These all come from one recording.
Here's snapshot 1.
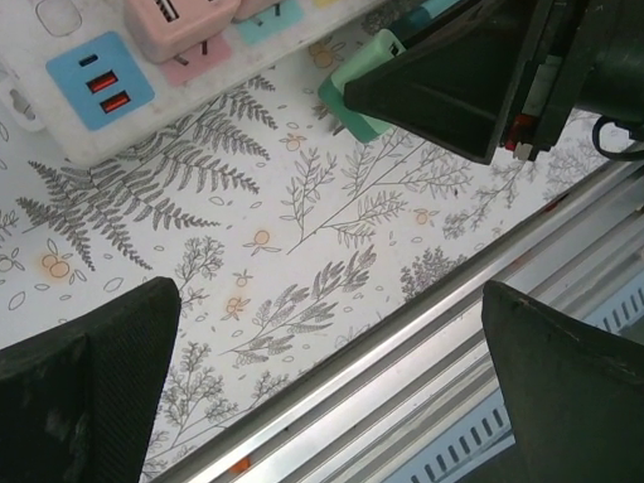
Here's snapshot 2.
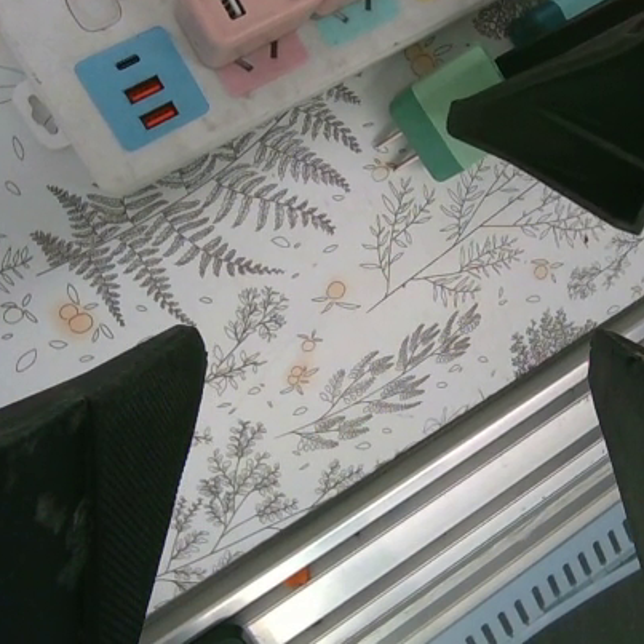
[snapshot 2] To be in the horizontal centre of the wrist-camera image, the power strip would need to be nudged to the right.
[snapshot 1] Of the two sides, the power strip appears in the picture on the left.
